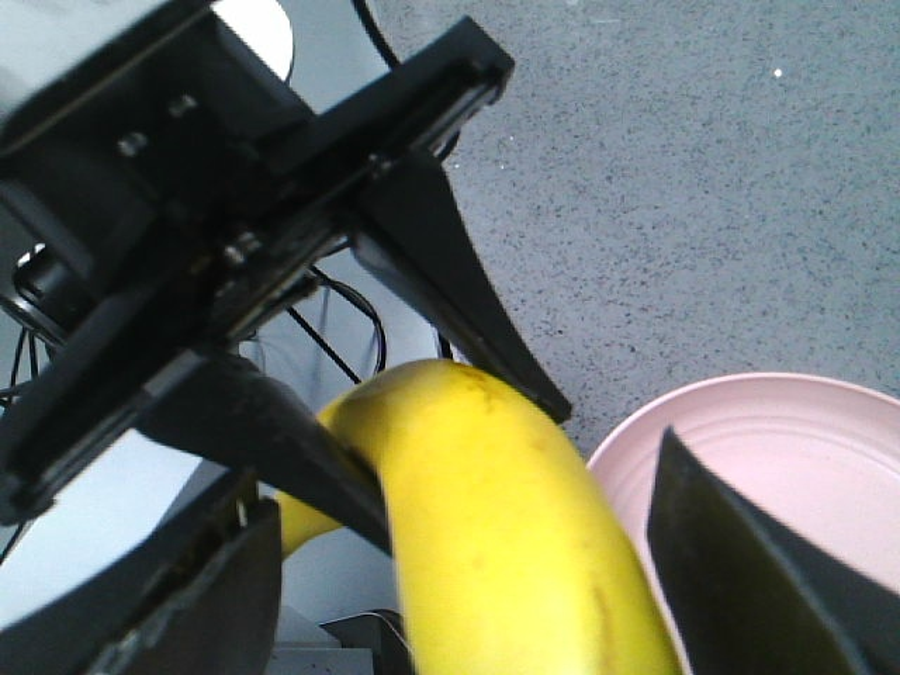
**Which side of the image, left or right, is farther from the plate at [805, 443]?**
Left

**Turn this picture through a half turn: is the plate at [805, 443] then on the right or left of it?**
Left

